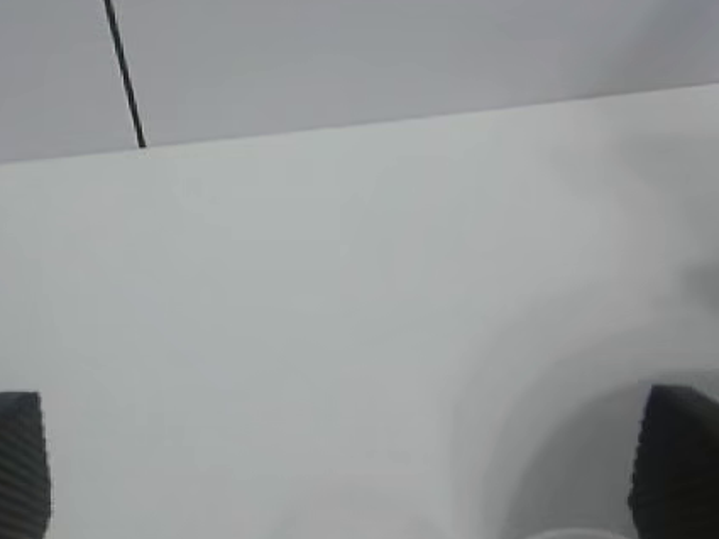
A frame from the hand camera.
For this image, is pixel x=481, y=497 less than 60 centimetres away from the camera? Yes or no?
Yes
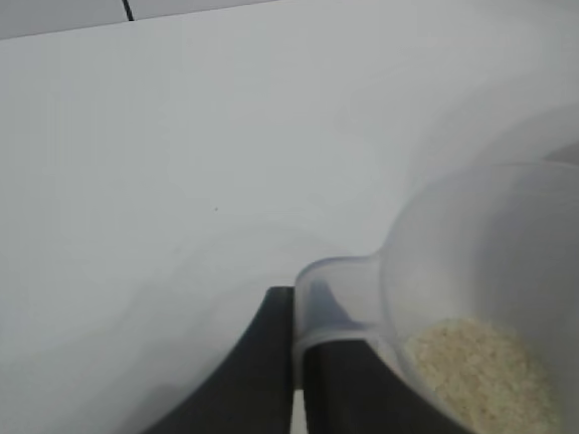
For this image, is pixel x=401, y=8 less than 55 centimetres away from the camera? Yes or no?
Yes
